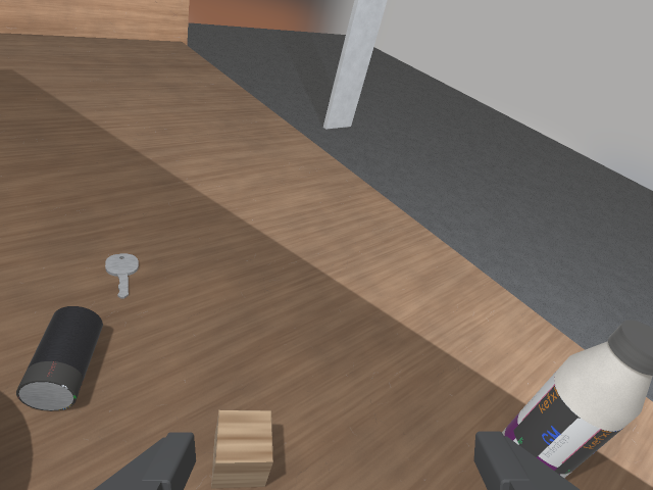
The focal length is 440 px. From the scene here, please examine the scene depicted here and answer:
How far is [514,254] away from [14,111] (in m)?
2.332

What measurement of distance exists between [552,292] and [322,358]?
7.062 feet

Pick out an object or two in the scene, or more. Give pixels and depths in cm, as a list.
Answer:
- block (242, 449): 25.7 cm
- key (121, 271): 38.4 cm
- battery (60, 359): 27.4 cm
- bottle (587, 399): 26.4 cm

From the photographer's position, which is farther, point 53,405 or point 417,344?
point 417,344

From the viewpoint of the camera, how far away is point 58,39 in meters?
0.783

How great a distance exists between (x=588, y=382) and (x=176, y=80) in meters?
0.748

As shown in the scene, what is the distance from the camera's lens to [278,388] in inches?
13.10

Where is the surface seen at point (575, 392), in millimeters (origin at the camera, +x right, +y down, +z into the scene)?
(153, 90, 270)

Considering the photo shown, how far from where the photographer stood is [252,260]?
1.444ft

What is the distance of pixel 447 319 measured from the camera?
441 millimetres

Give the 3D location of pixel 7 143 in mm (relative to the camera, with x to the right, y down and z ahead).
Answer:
(-360, -115, 497)

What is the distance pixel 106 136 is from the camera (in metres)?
0.561

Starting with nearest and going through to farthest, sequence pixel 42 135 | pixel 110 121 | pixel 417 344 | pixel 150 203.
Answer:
1. pixel 417 344
2. pixel 150 203
3. pixel 42 135
4. pixel 110 121

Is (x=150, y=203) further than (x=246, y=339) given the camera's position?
Yes

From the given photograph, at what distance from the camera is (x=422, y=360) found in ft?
1.278

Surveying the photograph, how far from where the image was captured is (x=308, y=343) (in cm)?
37.4

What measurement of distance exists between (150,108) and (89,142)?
13.9 centimetres

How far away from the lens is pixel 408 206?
2.533m
